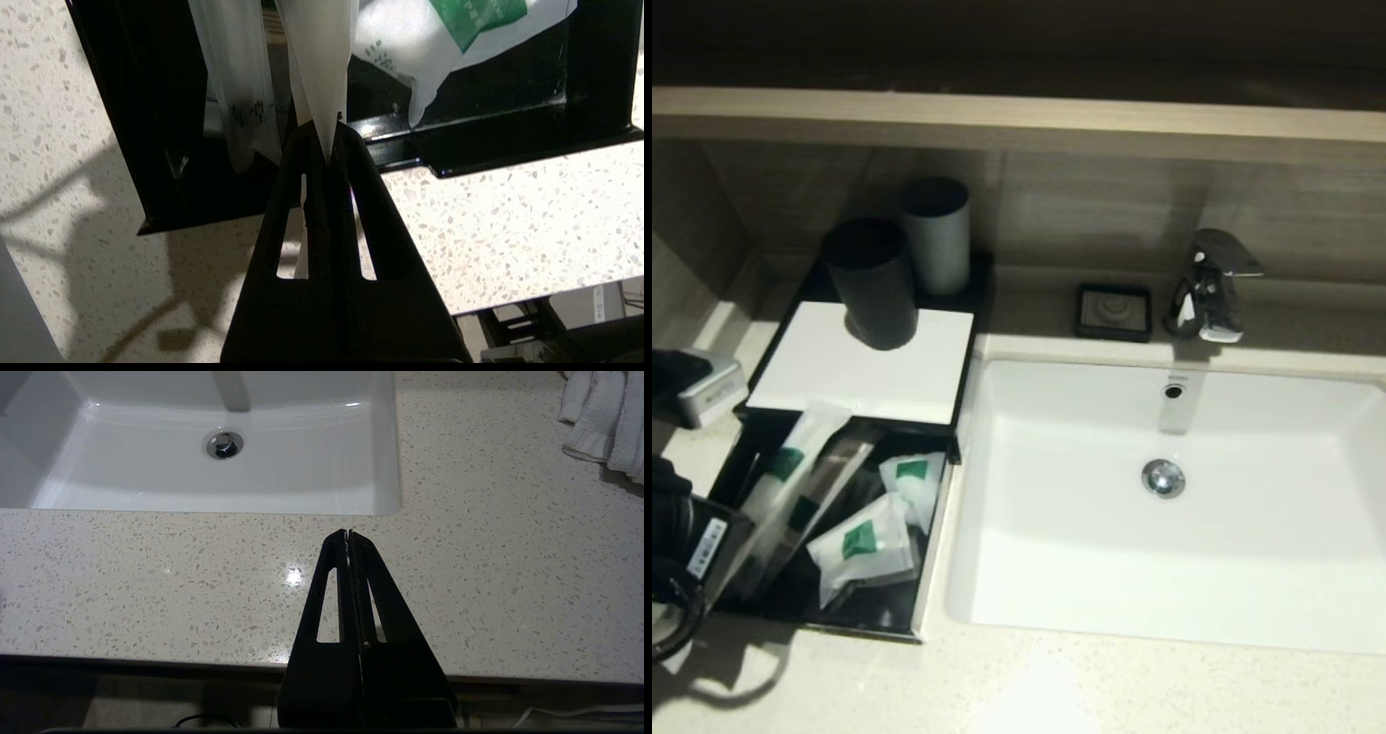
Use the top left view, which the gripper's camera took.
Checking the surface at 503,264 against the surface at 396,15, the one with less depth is the surface at 396,15.
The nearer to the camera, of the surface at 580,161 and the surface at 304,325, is the surface at 304,325.
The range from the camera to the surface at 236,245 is 10.0 inches.
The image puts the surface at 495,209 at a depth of 10.0 inches.
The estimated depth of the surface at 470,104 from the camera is 8.8 inches.
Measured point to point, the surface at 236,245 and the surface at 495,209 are 5.5 inches apart.
